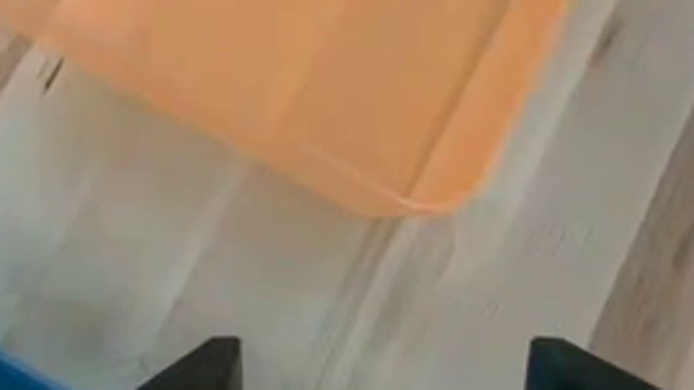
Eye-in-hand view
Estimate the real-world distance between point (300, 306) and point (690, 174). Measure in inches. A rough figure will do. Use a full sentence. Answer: From point (300, 306) to point (690, 174) it is 6in.
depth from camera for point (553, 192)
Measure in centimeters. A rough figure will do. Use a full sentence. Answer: Relative to the camera, point (553, 192) sits at a depth of 31cm.
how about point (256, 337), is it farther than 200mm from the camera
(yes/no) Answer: Yes
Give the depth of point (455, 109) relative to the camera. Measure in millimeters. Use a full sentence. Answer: Looking through the camera, point (455, 109) is about 311mm away.
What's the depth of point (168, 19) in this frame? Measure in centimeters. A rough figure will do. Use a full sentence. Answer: The camera sees point (168, 19) at a depth of 30cm.
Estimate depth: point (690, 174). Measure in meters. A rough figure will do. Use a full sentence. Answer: Looking through the camera, point (690, 174) is about 0.32m away.
